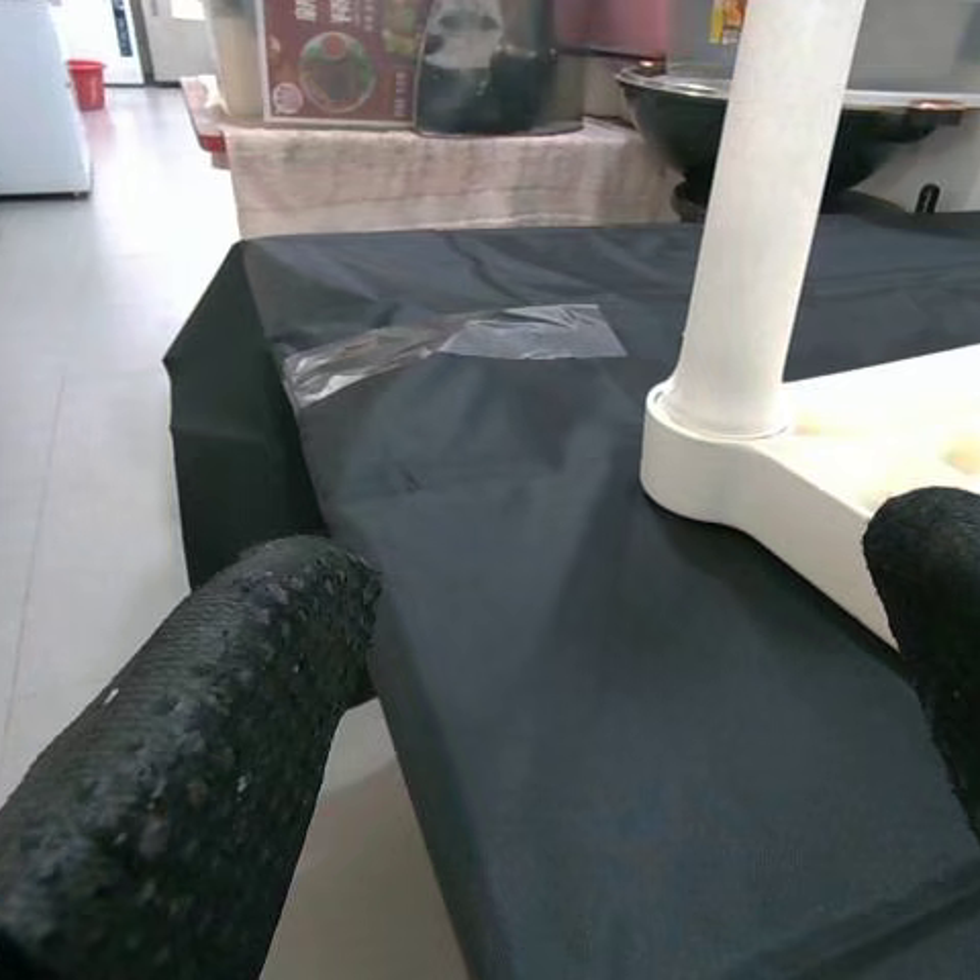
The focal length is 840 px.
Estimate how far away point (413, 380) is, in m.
0.392
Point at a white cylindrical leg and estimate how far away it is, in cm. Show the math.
Pixel: (797, 41)
Opposite edges: (710, 203), (814, 223)
Span in pixels = √((814 − 710)² + (223 − 203)²) = 106 px
Real span ≈ 3.4 cm
Depth = focal length × real span / span in pixels = 840 × 3.4 / 106 = 26.9 cm
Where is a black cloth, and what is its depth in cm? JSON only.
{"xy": [674, 774], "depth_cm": 20.8}
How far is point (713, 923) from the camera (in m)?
0.177
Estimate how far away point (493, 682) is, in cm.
23.2
